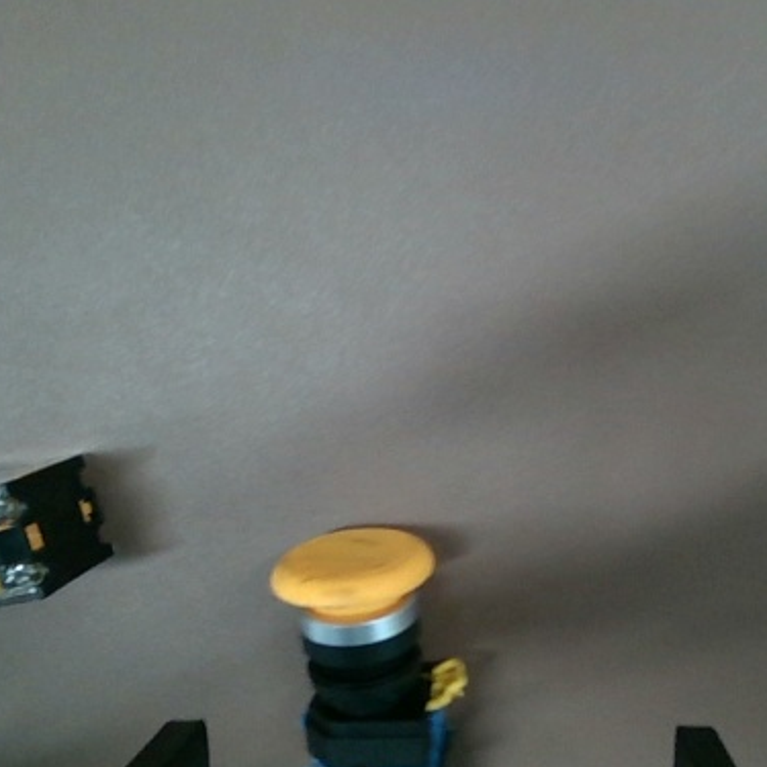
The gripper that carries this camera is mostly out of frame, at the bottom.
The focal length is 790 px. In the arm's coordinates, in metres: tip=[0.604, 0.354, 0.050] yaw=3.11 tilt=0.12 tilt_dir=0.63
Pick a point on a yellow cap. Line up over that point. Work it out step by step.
Yellow cap: pixel (358, 573)
Spot straight below the gripper: (478, 641)
Offset right in the picture ≈ -0.025 m
Offset up in the picture ≈ 0.028 m
Picture right, in the arm's axes = (cos(yaw), sin(yaw)) = (cos(3.11), sin(3.11)) = (-1.000, 0.032)
Picture up, in the arm's axes = (-sin(yaw), cos(yaw)) = (-0.032, -1.000)
Move = offset right × picture right + offset up × picture up = -0.025 × (-1.000, 0.032) + 0.028 × (-0.032, -1.000) = (0.024, -0.029) m
New position = tip + move = (0.604, 0.354) + (0.024, -0.029) = (0.628, 0.325) m
Length of the move = √(0.024² + (-0.029)²) = 0.038 m
Lined up already (within 0.02 m)? 0.038 ≥ 0.02, so no
